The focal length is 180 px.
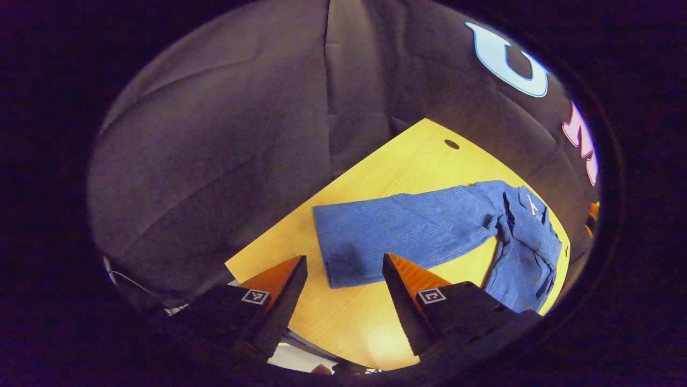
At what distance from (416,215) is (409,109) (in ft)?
1.589

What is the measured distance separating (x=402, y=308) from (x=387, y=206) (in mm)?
189

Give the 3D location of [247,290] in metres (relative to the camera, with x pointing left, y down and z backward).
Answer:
(0.053, 0.058, -0.072)

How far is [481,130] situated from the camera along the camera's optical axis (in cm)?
38.2

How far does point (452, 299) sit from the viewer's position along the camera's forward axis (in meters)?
0.060

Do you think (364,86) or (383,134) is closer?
(364,86)

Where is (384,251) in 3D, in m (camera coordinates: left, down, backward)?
(-0.054, 0.079, -0.210)

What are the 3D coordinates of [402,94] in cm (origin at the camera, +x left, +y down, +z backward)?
(-20.5, -40.9, -46.8)

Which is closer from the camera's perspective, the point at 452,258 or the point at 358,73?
the point at 452,258

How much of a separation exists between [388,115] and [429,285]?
0.666 meters

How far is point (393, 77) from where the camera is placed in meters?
0.427

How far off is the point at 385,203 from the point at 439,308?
209 mm

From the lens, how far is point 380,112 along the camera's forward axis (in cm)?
57.2

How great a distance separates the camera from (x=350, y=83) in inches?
16.95

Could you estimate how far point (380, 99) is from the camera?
20.62 inches

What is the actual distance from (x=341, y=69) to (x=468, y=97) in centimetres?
40.1

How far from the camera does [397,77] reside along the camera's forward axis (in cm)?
41.8

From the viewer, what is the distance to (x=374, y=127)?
0.624 m

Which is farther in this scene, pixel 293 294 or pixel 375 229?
pixel 375 229

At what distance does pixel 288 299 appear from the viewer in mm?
85

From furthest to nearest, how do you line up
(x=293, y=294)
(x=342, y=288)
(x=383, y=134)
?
(x=383, y=134), (x=342, y=288), (x=293, y=294)

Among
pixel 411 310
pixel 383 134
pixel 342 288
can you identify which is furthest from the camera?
pixel 383 134

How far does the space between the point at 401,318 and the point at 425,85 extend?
0.628 meters
